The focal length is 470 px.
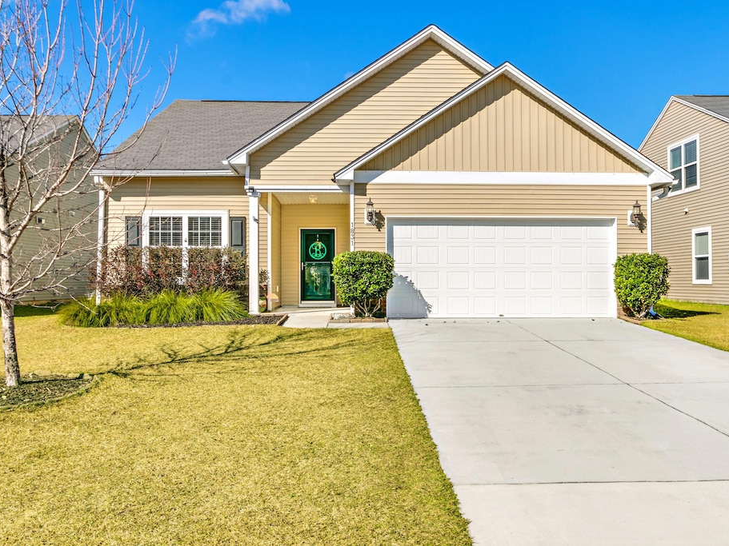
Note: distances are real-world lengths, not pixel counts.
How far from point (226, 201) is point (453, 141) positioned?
18.5 ft

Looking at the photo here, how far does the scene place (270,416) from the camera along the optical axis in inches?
156

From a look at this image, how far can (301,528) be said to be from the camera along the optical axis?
2302 millimetres

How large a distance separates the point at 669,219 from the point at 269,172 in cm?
1421

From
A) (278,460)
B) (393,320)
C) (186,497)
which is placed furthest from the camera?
(393,320)

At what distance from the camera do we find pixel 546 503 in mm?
2583

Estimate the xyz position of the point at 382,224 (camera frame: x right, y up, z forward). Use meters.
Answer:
(0.39, 1.03, 9.81)

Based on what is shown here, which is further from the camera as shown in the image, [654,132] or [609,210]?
[654,132]

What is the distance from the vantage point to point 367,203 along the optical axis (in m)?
9.74

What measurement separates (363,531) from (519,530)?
2.57ft

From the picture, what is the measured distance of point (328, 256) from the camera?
41.3 feet

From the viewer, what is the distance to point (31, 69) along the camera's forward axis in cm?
439

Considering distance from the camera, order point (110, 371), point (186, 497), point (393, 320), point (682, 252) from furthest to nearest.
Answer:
1. point (682, 252)
2. point (393, 320)
3. point (110, 371)
4. point (186, 497)

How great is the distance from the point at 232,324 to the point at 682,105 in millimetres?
16515

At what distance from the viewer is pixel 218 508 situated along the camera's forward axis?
250 cm

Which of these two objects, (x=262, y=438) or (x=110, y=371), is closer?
(x=262, y=438)

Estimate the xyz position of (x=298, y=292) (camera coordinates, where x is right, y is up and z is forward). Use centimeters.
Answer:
(-178, -51, 1256)

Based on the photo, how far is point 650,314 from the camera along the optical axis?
379 inches

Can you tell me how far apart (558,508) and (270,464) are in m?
1.75

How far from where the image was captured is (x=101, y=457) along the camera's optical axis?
3161 mm

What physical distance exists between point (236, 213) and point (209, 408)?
797 centimetres

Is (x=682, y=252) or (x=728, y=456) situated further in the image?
(x=682, y=252)

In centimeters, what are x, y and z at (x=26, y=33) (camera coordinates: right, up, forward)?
(-313, 223, 440)
